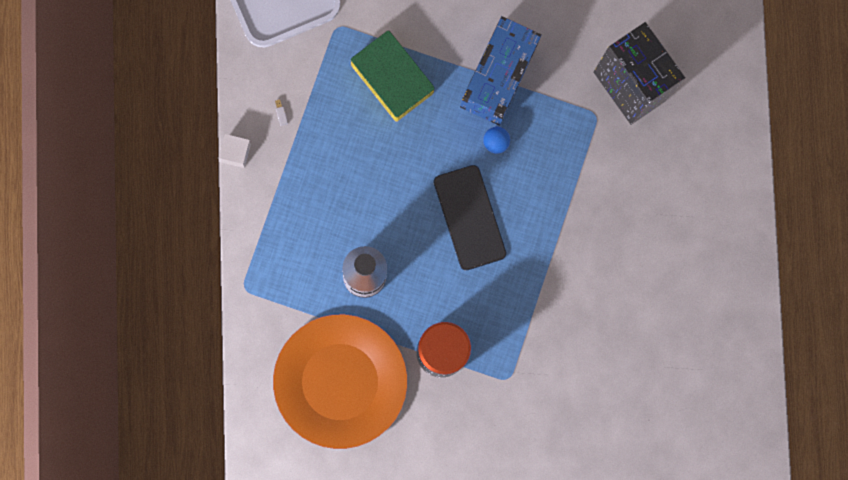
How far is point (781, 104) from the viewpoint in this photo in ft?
11.135

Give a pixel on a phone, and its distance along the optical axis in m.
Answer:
[469,217], 2.619 m

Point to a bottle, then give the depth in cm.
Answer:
(364, 271), 244.0 cm

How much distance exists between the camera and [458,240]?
2614 millimetres

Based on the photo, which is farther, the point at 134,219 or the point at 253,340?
the point at 134,219

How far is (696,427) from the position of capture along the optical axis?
2602mm

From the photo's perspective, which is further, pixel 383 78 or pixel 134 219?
pixel 134 219

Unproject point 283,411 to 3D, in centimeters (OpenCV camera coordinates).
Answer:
(-20.3, 24.8, 256.6)

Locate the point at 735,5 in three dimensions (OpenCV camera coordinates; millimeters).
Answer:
(471, -355, 2683)

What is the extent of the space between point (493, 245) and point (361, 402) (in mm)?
301

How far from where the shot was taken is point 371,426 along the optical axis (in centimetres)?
257.2

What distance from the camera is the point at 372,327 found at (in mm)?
2586

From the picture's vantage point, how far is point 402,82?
2611mm

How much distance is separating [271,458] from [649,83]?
765mm

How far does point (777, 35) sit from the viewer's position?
3.410 m

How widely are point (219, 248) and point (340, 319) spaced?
78.7 cm

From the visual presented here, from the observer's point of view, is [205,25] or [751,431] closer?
[751,431]

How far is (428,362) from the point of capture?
97.97 inches

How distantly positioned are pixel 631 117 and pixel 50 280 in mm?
887
